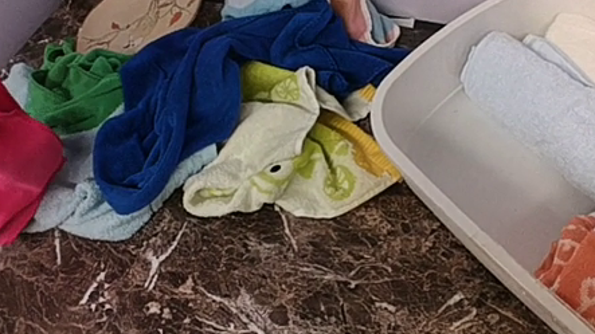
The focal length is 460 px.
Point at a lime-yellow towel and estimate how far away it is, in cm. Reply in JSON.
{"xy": [285, 153], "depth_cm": 36.9}
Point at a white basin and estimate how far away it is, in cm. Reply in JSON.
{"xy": [392, 106], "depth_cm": 34.9}
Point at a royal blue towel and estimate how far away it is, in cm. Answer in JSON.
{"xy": [191, 99], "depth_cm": 38.6}
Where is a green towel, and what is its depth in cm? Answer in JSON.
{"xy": [70, 86], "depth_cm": 45.7}
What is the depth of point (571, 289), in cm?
23.8
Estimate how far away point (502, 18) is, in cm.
39.8
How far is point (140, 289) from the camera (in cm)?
35.5
